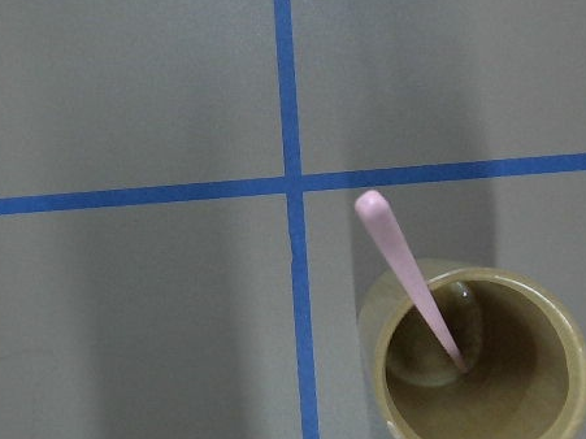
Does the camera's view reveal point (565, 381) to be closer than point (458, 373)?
Yes

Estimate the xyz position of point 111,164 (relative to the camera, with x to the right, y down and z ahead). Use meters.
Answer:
(-0.109, -0.033, 0.362)

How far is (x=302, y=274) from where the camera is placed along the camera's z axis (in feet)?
1.163

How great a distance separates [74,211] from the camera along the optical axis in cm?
36.2

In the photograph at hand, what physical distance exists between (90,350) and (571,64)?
328mm

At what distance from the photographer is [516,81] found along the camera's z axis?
1.146ft

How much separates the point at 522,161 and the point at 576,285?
0.255 feet

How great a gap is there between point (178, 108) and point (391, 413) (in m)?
0.221

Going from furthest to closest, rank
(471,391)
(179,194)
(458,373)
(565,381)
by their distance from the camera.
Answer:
1. (179,194)
2. (458,373)
3. (471,391)
4. (565,381)

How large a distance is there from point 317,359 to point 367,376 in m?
0.031

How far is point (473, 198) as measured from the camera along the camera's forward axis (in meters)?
0.350

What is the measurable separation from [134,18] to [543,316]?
0.919 ft

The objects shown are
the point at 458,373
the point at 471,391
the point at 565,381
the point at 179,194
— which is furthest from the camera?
the point at 179,194

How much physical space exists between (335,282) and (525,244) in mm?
112

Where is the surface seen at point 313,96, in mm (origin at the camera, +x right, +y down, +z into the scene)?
(12, -72, 356)

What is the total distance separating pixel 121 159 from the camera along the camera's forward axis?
361mm

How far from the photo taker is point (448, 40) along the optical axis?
352mm

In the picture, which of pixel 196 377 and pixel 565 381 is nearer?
pixel 565 381

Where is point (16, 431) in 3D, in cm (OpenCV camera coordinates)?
(-16.9, 13.0, 36.2)

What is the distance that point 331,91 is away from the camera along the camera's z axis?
0.355m

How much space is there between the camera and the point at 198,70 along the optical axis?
1.180 feet

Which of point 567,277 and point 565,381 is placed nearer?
point 565,381

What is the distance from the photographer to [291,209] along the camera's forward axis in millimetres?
356
